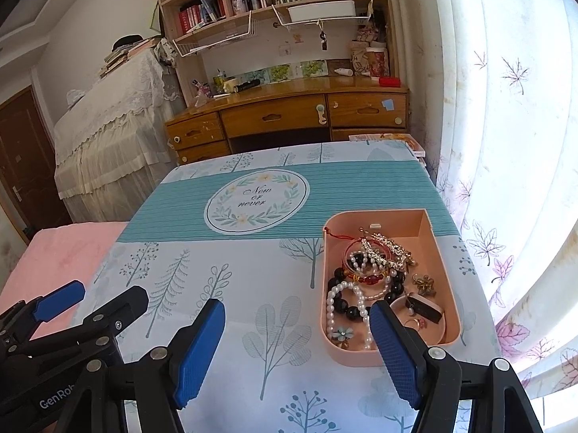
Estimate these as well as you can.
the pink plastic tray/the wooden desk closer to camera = the pink plastic tray
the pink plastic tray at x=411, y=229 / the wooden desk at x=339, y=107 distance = 80 centimeters
